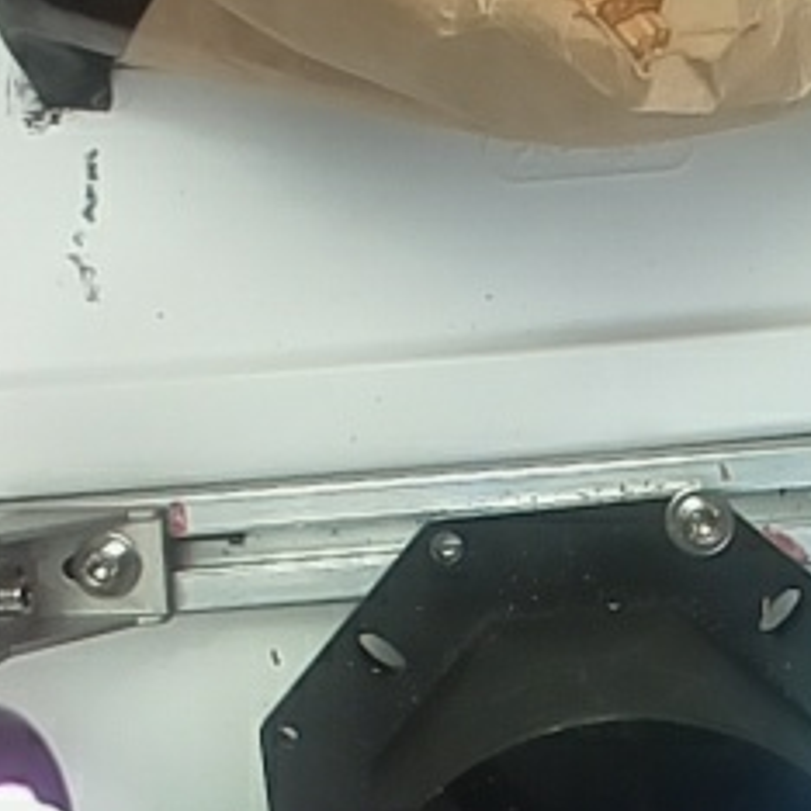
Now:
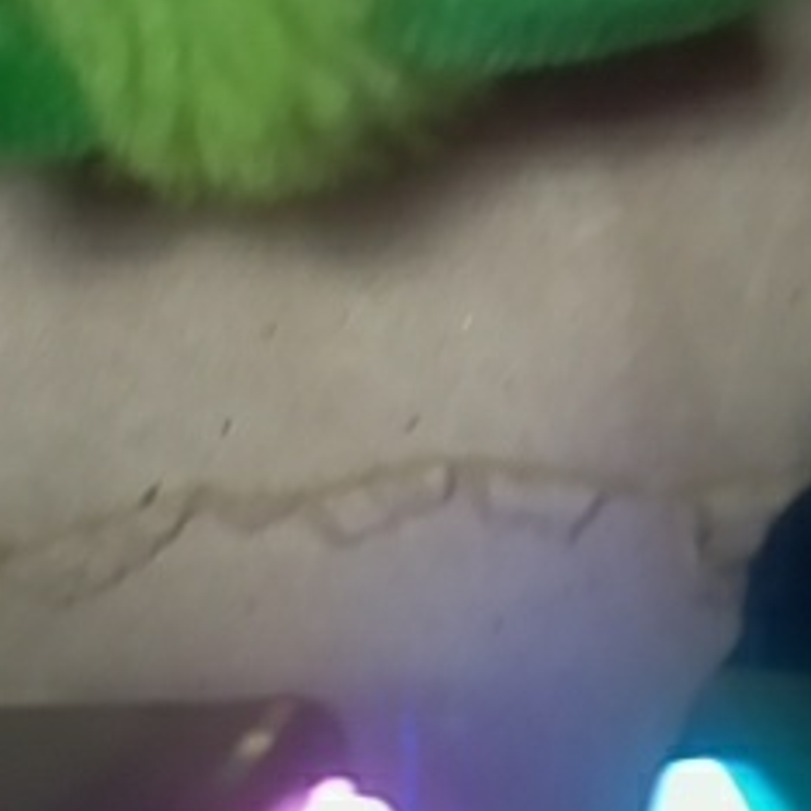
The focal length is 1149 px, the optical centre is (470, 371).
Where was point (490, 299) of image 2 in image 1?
out of view
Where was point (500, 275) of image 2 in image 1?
out of view
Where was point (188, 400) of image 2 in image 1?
out of view
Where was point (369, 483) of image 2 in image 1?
out of view
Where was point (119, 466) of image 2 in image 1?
out of view
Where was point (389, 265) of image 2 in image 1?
out of view
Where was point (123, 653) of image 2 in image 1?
out of view
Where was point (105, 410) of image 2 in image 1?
out of view
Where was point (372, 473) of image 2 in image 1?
out of view
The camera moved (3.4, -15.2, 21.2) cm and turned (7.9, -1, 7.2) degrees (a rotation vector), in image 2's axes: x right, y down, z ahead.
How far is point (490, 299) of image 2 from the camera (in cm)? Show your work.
Same point in image 1: out of view, so can't triangulate
Depth by eye ~ 8.5 cm
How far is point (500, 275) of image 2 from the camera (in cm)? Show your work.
Same point in image 1: out of view, so can't triangulate
Depth by eye ~ 8.5 cm
